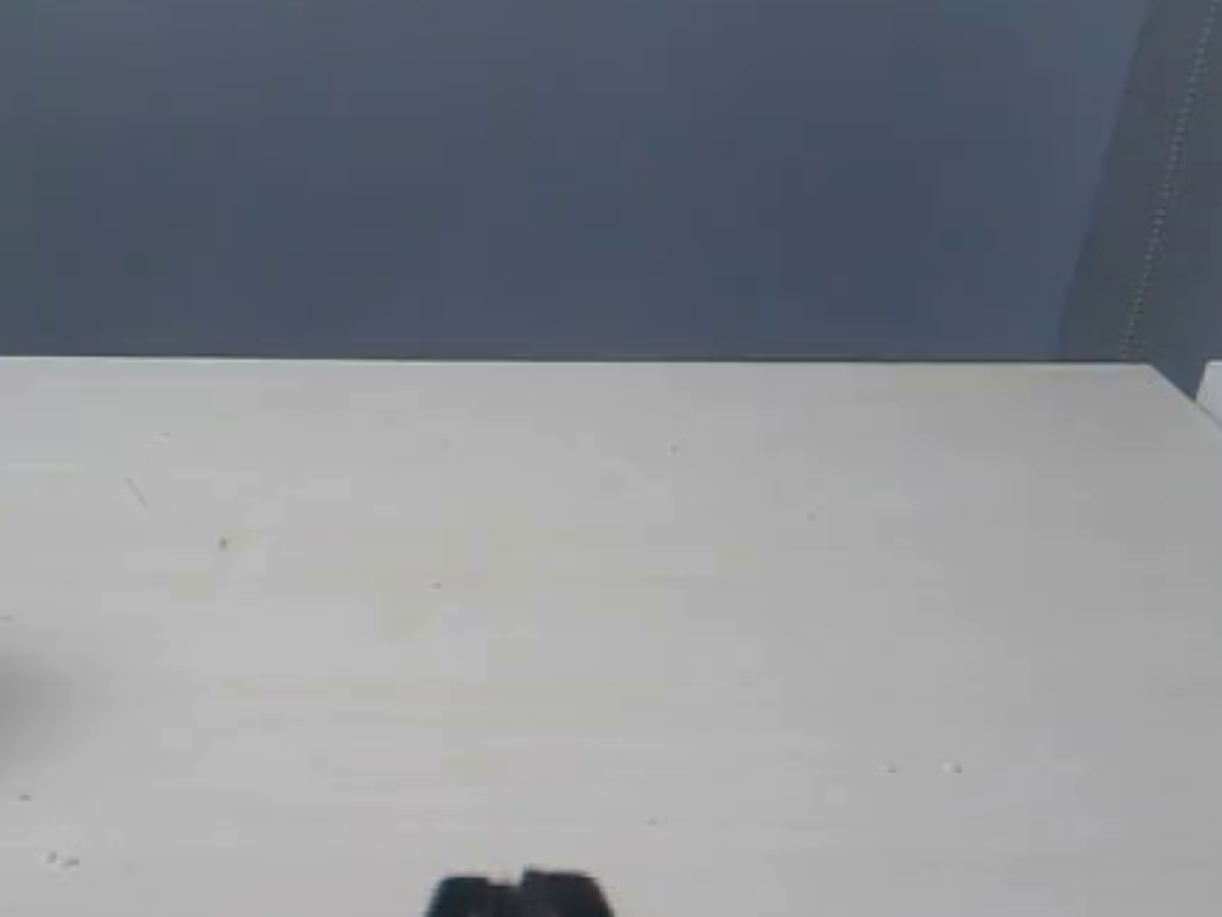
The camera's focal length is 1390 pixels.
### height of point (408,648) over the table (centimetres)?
0.0

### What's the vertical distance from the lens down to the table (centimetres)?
27.2

